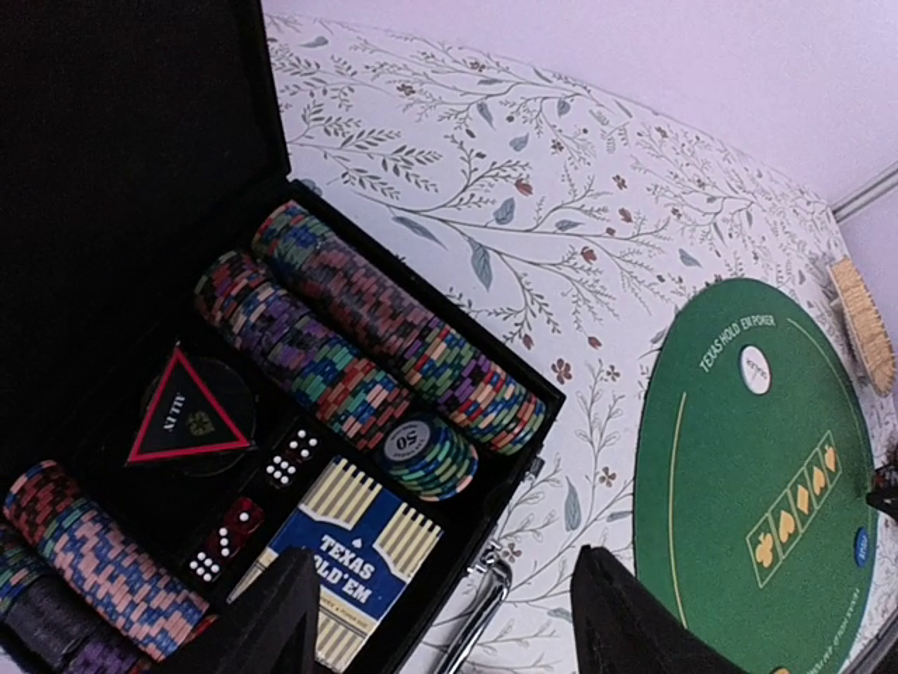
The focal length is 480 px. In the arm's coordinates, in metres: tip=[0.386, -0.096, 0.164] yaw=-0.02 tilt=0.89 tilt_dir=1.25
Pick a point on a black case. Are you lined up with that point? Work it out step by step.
Black case: pixel (145, 164)
Where the gripper would land if lowered straight down: (351, 541)
Error right in the picture ~ -0.115 m
Error up in the picture ~ 0.148 m
Picture right, in the arm's axes = (cos(yaw), sin(yaw)) = (cos(-0.02), sin(-0.02)) = (1.000, -0.020)
Picture up, in the arm's axes = (-sin(yaw), cos(yaw)) = (0.020, 1.000)
Move = error right * picture right + error up * picture up = -0.115 * (1.000, -0.020) + 0.148 * (0.020, 1.000) = (-0.112, 0.150) m
Target = tip + move = (0.386, -0.096) + (-0.112, 0.150) = (0.274, 0.054) m
Distance to move = sqrt((-0.112)**2 + 0.150**2) = 0.187 m
Lined up (within 0.02 m)? 0.187 >= 0.02, so no
